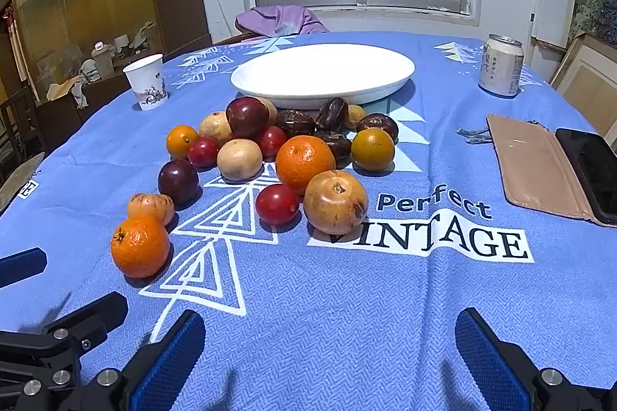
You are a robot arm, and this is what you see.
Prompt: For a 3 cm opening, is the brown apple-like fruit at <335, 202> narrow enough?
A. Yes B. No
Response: B. No

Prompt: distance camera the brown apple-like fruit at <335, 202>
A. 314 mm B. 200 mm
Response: B. 200 mm

